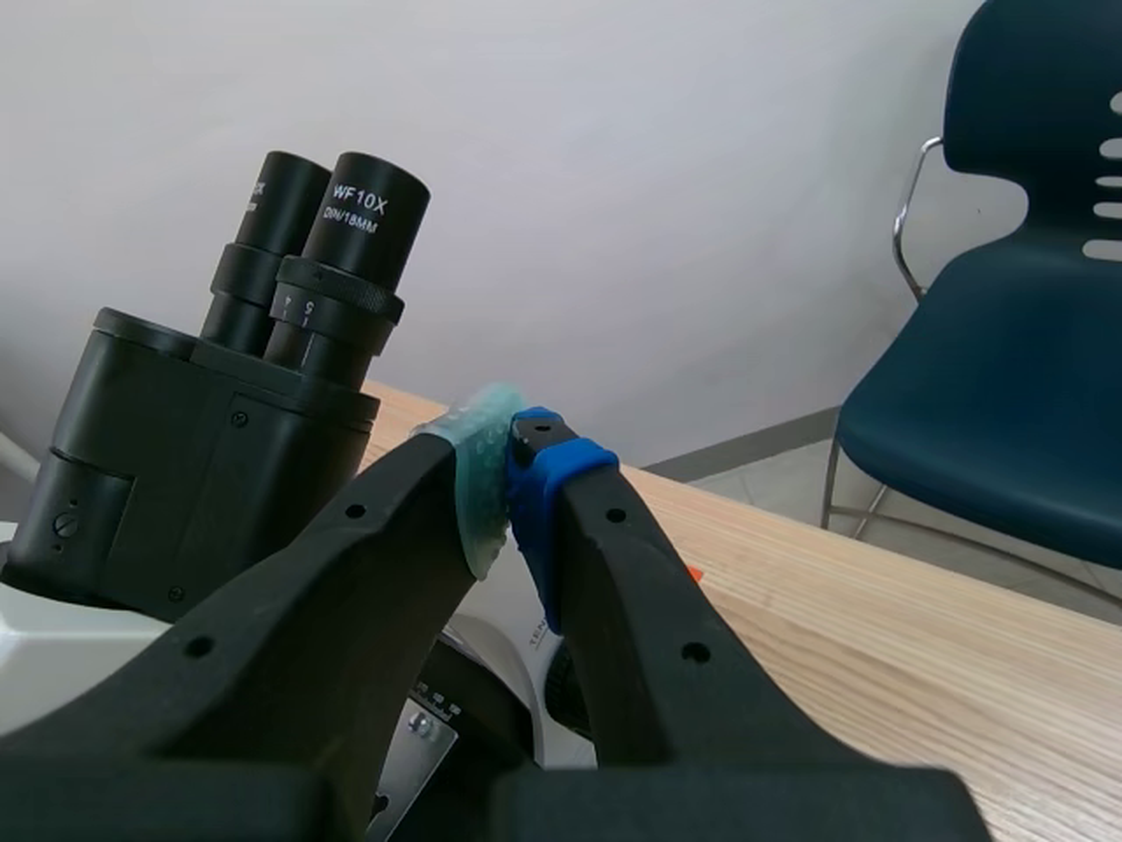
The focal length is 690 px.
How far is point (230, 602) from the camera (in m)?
0.070
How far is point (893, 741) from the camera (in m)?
0.373
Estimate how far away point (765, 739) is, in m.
0.055
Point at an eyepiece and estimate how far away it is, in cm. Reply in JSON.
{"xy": [337, 307], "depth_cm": 18.4}
